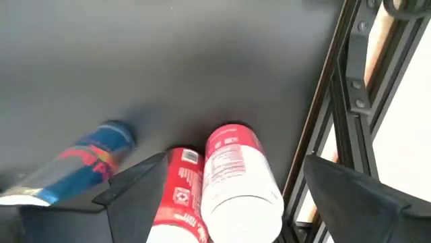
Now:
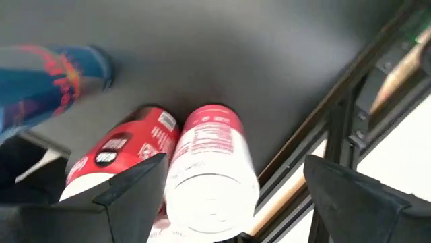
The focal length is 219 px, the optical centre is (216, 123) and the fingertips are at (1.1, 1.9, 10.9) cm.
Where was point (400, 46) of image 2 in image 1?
[367, 3]
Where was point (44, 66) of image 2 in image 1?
[82, 161]
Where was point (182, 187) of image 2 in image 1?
[214, 215]
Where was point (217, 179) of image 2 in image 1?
[240, 200]
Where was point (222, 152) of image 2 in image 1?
[236, 175]
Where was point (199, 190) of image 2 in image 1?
[229, 213]
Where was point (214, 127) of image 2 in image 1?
[225, 152]
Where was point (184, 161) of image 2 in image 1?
[209, 193]
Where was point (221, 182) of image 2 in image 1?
[244, 202]
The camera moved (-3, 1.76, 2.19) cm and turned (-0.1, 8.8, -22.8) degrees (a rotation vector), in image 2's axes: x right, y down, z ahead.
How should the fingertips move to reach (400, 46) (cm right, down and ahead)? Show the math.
In image 1: (367, 3)
Lens distortion: small
Corrected for the turn = (367, 3) rotated by (0.1, -8.8, 22.8) degrees = (353, 69)
Shift in x = 353 - 400 = -47 px
Pixels from centre = 353 - 216 = 137 px
Depth = (focal length * move right - pixels from centre * move ahead) / shift = (219 * (-3) - 137 * 2.19) / (-47) = (-657 - 300.03) / (-47) = -957.03 / (-47) = 20.4 cm
Right of the camera ≈ 17.4 cm
Down from the camera ≈ -7.2 cm
From the fingertips = (right, down, depth) - fingertips = (17.4, -7.2, 20.4) - (1.1, 1.9, 10.9) = (16.3, -9.1, 9.5) cm
Would closing now pinch that exact spot? no
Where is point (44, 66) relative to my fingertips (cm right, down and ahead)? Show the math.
In image 1: (82, 161)
Lens distortion: small
Corrected for the turn = (82, 161) rotated by (0.1, -8.8, 22.8) degrees = (26, 97)
Shift in y = 97 - 66 = 31 px
Pixels from centre = 97 - 123 = -26 px
Depth = (focal length * move down - pixels from centre * move ahead) / shift = (219 * 1.76 - (-26) * 2.19) / 31 = (385.44 - (-56.94)) / 31 = 442.38 / 31 = 14.3 cm
Right of the camera = (x - centre x) * depth / focal length = (44 - 216) * 14.3 / 219 = -11.2 cm
Down from the camera = (y - centre y) * depth / focal length = (66 - 123) * 14.3 / 219 = -3.7 cm
From the fingertips = (right, down, depth) - fingertips = (-11.2, -3.7, 14.3) - (1.1, 1.9, 10.9) = (-12.3, -5.6, 3.4) cm
Would closing now pinch that exact spot? no
